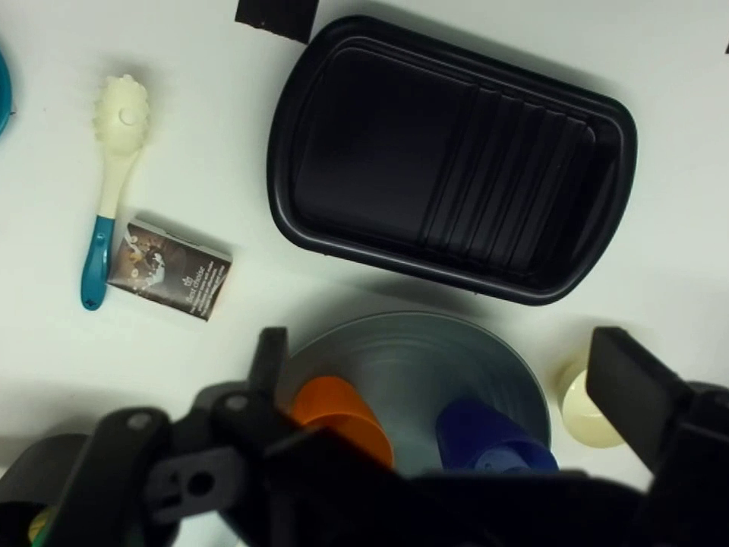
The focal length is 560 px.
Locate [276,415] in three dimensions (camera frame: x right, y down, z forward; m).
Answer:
(-0.018, 0.029, 0.111)

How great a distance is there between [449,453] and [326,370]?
0.363ft

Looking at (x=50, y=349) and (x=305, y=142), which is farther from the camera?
(x=50, y=349)

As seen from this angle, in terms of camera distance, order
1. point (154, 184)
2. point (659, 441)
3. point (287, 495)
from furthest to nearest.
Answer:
point (154, 184) > point (659, 441) > point (287, 495)

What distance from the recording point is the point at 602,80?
1.329 feet

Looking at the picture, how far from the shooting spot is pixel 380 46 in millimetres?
360

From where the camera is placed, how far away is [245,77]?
36.4 cm

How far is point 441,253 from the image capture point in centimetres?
42.1

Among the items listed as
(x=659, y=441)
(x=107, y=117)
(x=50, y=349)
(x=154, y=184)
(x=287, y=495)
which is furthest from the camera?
(x=50, y=349)

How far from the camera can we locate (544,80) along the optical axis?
37.6 centimetres

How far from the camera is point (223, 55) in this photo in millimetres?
357

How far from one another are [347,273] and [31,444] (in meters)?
0.284

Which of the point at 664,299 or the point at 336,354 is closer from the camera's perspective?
the point at 336,354

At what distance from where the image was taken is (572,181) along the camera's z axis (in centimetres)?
41.9

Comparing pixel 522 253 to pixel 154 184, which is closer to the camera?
pixel 154 184

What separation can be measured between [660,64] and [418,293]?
235mm

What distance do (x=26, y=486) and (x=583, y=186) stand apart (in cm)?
44.1

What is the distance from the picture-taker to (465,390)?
0.462 meters

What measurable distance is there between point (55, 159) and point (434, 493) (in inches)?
14.43

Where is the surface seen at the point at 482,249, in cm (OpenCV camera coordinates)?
(8.8, -1.8, 42.6)

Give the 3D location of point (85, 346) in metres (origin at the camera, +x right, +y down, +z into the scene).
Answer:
(-0.210, 0.055, 0.406)

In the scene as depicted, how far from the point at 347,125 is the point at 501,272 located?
6.31 inches

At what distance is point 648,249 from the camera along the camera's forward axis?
45.4 centimetres
